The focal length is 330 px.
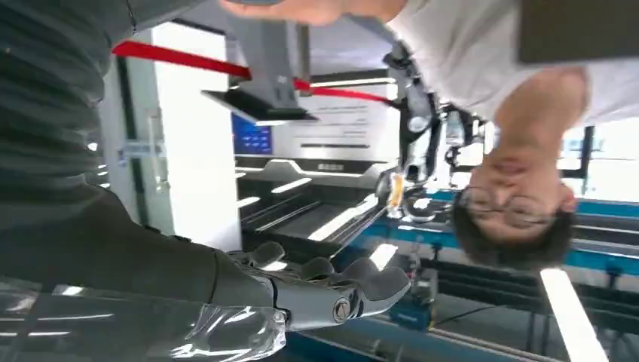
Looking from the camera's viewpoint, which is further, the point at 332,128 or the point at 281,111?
the point at 332,128

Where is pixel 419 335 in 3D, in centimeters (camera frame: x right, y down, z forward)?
(70.7, 107.1, 229.1)

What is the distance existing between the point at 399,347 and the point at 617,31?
2.573 metres

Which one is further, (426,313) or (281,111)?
(426,313)

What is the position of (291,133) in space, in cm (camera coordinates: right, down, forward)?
(-60.1, -106.8, 703.3)

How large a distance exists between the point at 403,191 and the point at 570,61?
6.560 ft

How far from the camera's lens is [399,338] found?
2358mm

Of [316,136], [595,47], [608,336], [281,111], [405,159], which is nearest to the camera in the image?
[595,47]

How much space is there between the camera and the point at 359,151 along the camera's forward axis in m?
6.458

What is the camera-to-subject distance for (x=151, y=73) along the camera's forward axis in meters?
2.884

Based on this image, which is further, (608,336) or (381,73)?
(381,73)

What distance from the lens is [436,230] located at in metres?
4.253

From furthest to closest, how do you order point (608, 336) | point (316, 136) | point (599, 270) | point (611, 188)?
point (316, 136)
point (611, 188)
point (599, 270)
point (608, 336)

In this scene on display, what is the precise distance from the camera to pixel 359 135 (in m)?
6.399

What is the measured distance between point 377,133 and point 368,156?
0.470 m

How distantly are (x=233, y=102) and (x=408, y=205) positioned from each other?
141.2 centimetres

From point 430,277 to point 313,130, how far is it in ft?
16.471

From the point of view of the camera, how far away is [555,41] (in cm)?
19.1

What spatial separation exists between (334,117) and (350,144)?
2.078ft

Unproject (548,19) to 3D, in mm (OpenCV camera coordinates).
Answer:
(137, -98, 193)

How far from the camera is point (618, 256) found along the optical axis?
138.96 inches

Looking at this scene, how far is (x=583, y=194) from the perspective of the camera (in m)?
5.219

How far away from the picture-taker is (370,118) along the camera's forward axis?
6248 millimetres
